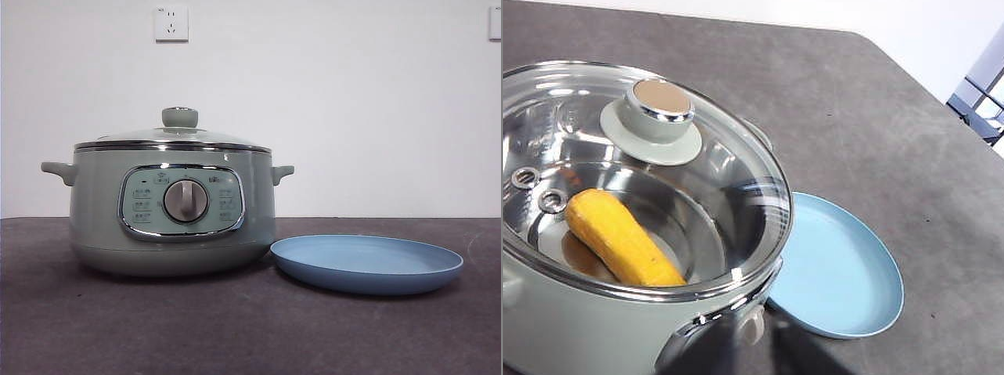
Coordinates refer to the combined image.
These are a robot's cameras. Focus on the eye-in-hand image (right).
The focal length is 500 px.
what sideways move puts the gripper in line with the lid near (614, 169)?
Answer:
left 11.6 cm
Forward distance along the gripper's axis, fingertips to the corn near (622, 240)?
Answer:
~23.1 cm
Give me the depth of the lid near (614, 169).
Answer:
~42.0 cm
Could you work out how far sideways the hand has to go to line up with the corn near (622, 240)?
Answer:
left 9.8 cm
